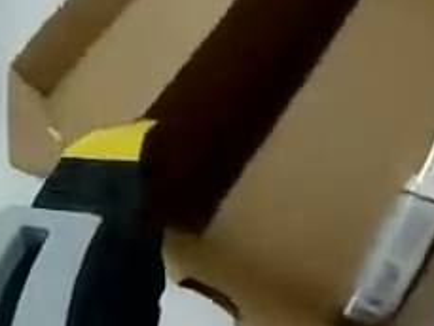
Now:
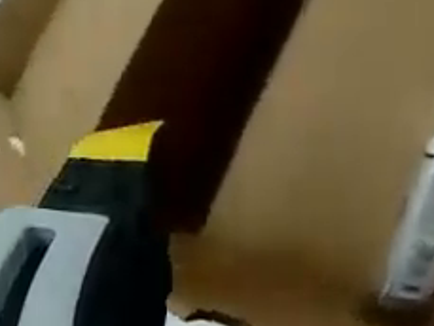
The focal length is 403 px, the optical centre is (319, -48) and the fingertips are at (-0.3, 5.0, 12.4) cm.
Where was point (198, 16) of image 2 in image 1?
[232, 54]
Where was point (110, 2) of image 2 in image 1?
[159, 34]
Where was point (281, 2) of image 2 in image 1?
[301, 55]
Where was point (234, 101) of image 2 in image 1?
[250, 129]
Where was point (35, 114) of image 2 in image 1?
[74, 111]
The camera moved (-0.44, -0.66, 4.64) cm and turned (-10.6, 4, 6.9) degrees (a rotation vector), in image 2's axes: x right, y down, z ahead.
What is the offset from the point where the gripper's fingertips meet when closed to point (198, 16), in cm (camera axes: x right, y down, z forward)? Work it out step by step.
Same point in image 1: (232, 54)
Lens distortion: small
Without the rotation = (232, 54) rotated by (10.6, -4, -6.9) degrees = (214, -10)
Disparity in y = -10 - 16 = -26 px
Pixels from centre = -10 - (-48) = 38 px
Depth = (focal length × move down - pixels from centre × move ahead) / disparity = (403 × (-0.66) - 38 × 4.64) / (-26) = (-265.98 - 176.32) / (-26) = -442.3 / (-26) = 17.0 cm
Right of the camera ≈ -5.3 cm
Down from the camera ≈ 2.8 cm
Offset = (right, down, depth) - fingertips = (-5.3, 2.8, 17.0) - (-0.3, 5.0, 12.4) = (-5.0, -2.2, 4.6) cm
Would closing now pinch that exact spot? no
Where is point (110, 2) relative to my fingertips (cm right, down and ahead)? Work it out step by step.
Same point in image 1: (159, 34)
Lens distortion: too large to triangulate
Depth by eye ≈ 17.5 cm
Right of the camera ≈ -10.1 cm
Down from the camera ≈ 2.5 cm
Offset = (right, down, depth) - fingertips = (-10.1, 2.5, 17.5) - (-0.3, 5.0, 12.4) = (-9.8, -2.5, 5.1) cm
Would closing now pinch that exact spot? no
